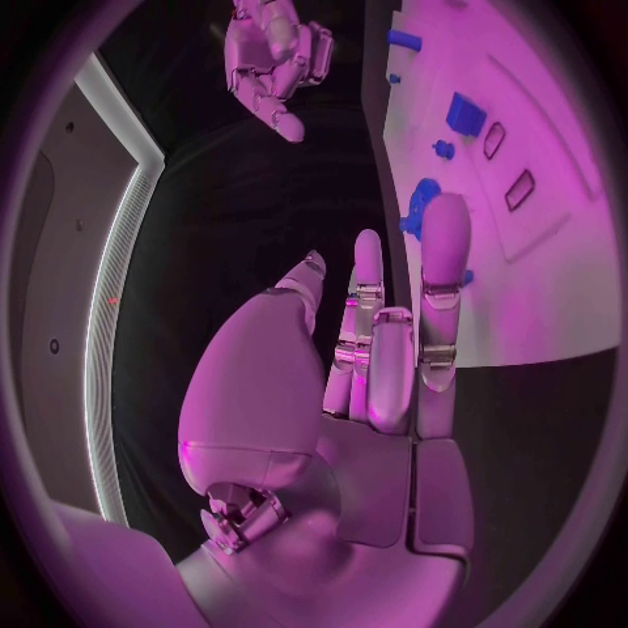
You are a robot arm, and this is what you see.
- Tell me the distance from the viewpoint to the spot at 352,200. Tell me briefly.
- The camera is 58.7 centimeters from the spot at 352,200.
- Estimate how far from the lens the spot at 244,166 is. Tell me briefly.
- 69.4 centimeters from the camera.
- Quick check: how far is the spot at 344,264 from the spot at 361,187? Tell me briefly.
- I get 26.2 centimeters.
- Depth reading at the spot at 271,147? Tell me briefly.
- It's roughly 68.5 centimeters from the lens.
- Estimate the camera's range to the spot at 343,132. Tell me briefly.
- About 64.1 centimeters from the camera.
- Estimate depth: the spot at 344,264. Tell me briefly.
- Close to 56.8 centimeters.
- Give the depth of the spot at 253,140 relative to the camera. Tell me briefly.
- 71.6 centimeters.
